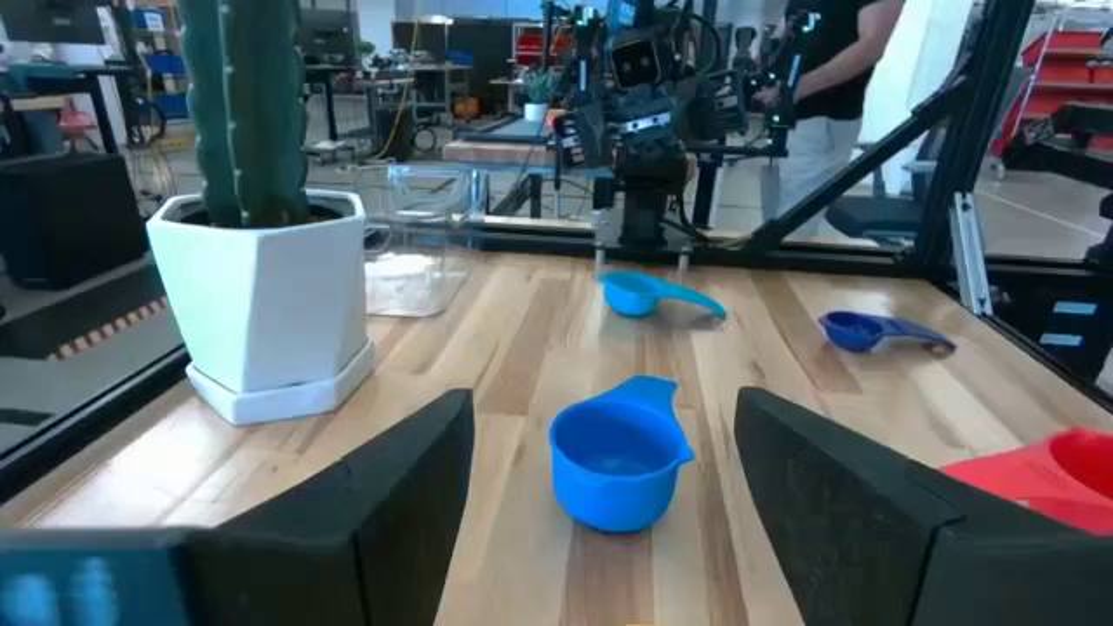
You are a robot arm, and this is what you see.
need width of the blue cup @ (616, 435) Approximately 3.0 inches.
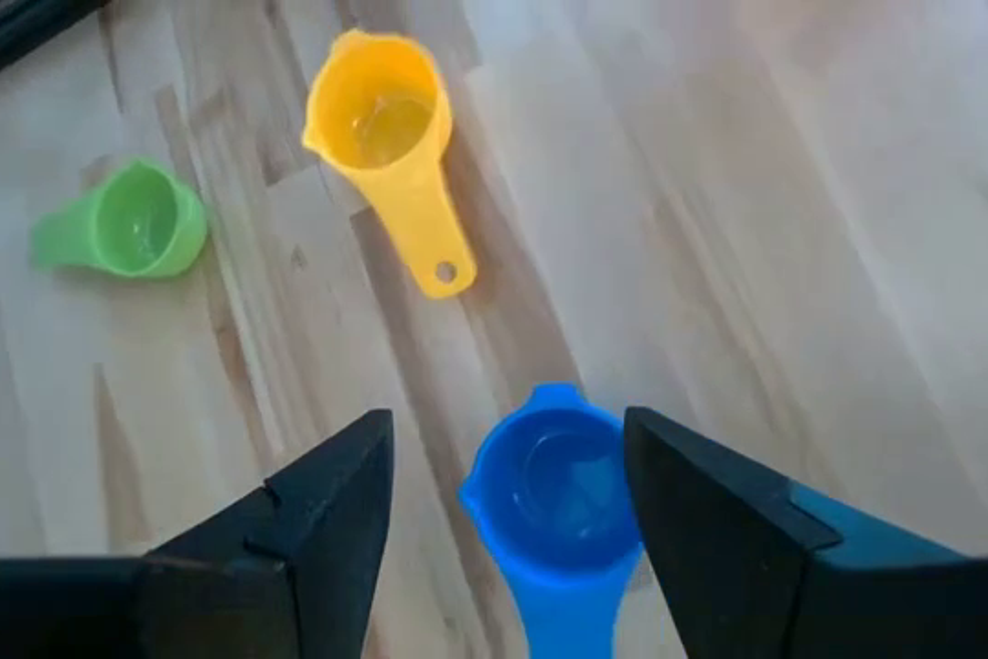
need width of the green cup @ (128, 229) Approximately 2.4 inches.
